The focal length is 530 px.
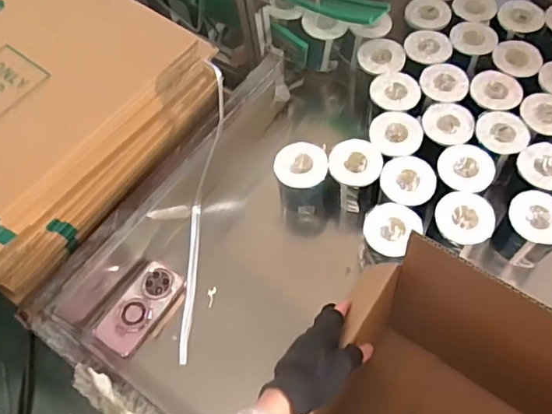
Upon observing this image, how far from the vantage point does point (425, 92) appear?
39.61 inches

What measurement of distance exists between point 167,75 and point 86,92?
0.153m

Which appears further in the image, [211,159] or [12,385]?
[12,385]

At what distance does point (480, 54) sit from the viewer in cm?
105.2

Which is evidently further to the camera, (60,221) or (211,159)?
(211,159)

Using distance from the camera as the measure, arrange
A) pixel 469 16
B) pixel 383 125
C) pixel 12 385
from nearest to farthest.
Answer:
pixel 383 125 → pixel 469 16 → pixel 12 385

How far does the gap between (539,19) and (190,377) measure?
0.997 metres

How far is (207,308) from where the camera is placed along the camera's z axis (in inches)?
38.08

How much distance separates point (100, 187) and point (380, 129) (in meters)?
0.515

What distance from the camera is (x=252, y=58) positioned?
112.8 centimetres

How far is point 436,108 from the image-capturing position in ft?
3.239

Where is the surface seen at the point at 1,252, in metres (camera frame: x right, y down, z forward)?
(-0.403, 0.067, 0.804)

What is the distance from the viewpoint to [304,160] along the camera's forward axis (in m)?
0.959

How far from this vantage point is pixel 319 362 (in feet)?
1.747

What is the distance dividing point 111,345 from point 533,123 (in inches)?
33.32

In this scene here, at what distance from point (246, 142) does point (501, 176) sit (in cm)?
51.2

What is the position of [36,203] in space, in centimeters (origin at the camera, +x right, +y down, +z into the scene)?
(-35.8, -0.6, 81.3)

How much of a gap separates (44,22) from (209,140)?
1.144 ft

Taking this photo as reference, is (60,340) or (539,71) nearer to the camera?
(60,340)

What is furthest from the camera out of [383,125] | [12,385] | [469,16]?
[12,385]

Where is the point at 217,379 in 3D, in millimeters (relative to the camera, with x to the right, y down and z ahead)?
(-102, 302, 943)

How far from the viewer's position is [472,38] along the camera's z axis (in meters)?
1.067

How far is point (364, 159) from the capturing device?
37.22 inches
